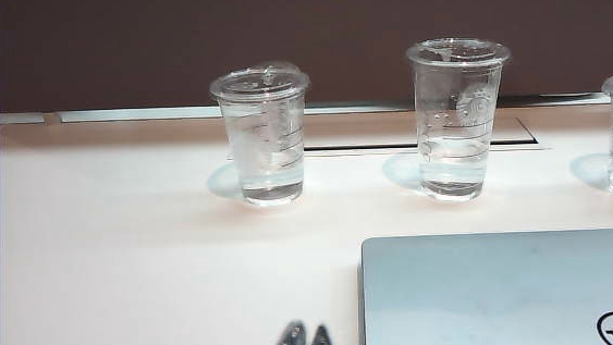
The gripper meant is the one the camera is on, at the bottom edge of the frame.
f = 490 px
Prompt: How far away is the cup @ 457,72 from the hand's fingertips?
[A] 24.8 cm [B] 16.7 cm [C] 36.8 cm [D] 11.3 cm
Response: C

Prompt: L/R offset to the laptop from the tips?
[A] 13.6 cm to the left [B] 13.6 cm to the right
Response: B

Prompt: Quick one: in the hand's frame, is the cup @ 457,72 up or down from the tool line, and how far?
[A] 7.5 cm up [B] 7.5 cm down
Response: B

